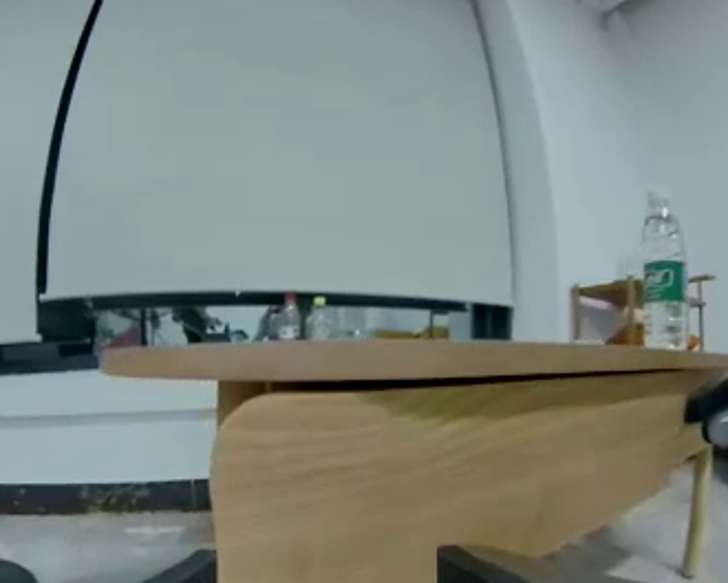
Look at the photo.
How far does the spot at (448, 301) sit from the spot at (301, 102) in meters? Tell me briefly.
I get 0.89 meters.
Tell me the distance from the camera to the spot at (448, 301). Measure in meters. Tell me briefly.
The camera is 1.28 meters from the spot at (448, 301).
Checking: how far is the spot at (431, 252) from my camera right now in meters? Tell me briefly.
It's roughly 1.26 meters from the lens.
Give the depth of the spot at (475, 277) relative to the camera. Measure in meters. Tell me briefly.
About 1.33 meters.
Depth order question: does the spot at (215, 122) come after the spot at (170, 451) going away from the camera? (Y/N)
Y
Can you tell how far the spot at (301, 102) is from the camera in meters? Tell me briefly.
Roughly 1.17 meters.
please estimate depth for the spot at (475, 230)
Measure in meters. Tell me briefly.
Approximately 1.36 meters.
